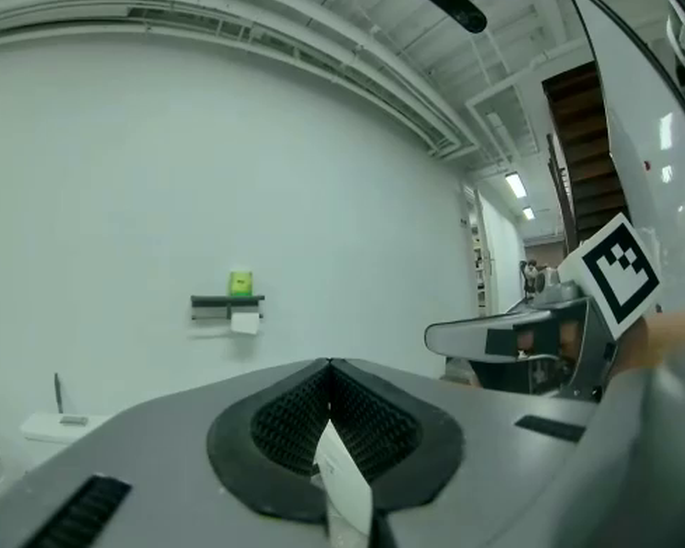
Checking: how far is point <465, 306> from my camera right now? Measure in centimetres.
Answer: 231.3 cm, roughly.
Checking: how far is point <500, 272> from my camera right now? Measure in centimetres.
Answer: 346.0 cm, roughly.
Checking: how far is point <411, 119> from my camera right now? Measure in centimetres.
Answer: 173.9 cm, roughly.
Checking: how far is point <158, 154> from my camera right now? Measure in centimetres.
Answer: 65.2 cm, roughly.
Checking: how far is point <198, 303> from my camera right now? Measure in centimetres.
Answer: 75.9 cm, roughly.
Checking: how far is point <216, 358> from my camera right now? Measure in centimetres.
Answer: 78.5 cm, roughly.
